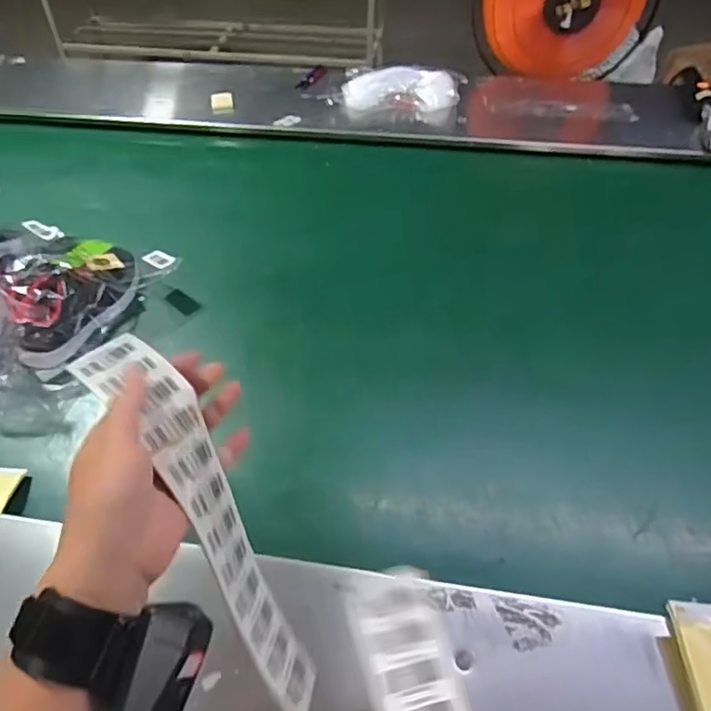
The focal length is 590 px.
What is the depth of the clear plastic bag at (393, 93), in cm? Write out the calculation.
Edges: (341, 89), (458, 90)
Physical size ≈ 22.4 cm
Size in the image = √((458 − 341)² + (90 − 89)²) = 117 px
Distance from the camera = focal length × physical size ÷ size in the image = 590 × 22.4 ÷ 117 = 113.0 cm
